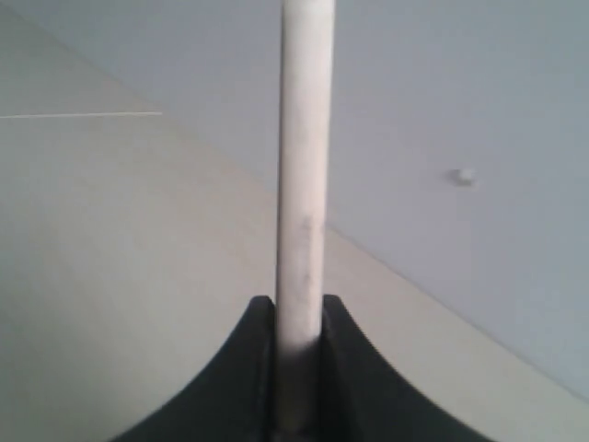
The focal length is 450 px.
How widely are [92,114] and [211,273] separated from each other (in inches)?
15.62

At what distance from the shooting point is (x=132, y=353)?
0.32 metres

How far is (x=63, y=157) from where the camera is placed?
1.778 feet

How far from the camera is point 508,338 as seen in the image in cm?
41.4

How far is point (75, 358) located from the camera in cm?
30.1

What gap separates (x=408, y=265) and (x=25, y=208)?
1.250 ft

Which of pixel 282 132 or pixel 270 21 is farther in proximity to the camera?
pixel 270 21

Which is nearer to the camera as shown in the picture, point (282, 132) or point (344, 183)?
point (282, 132)

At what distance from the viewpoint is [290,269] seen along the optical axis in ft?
0.29

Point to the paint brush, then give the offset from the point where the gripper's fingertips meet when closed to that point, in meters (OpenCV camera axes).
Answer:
(304, 166), offset (0.003, -0.039, -0.035)

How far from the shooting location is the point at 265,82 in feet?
1.93

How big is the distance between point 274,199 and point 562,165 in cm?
31.8

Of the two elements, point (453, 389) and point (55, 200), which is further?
point (55, 200)

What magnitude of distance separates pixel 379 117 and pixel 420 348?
0.755ft

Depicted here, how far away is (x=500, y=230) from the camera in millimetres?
402

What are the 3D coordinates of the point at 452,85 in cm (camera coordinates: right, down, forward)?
(14.4, -10.7, 41.3)

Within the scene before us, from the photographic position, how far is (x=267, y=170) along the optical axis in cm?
61.2

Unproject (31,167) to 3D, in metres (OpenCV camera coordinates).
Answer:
(-0.287, -0.040, 0.503)
